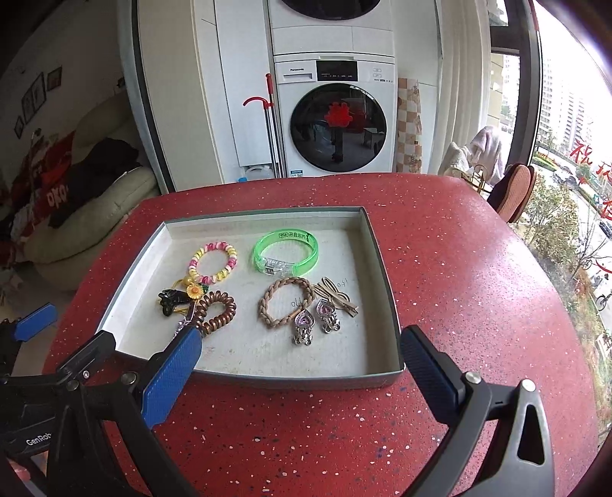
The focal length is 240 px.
1. hey which is further back, the washing machine @ [337, 126] or the point at [142, 258]
Reply in plain English.
The washing machine @ [337, 126] is the more distant one.
2. How far is the red speckled counter @ [478, 298] from where the picture was taken? Reply in plain English.
Somewhere near 20.5 cm.
3. If you measured straight from the point at [193, 72] to the red speckled counter @ [478, 298] with a ruler, what would you get? Reply in plain English.
104.9 cm or so.
4. I'm trying to figure out if the point at [356, 348] or the small flower @ [194, 291] is closer to the camera. Which? Reply in plain English.
The point at [356, 348], by the look of it.
5. I'd like the distance from the camera to the point at [436, 120]. Reply in plain English.
Somewhere near 104.0 cm.
6. Quick one: depth of the point at [254, 140]? Reply in plain English.
I'd say 111.4 cm.
7. In this photo, does the point at [466, 244] lie less than 18 cm from the point the shot was taken from?
No.
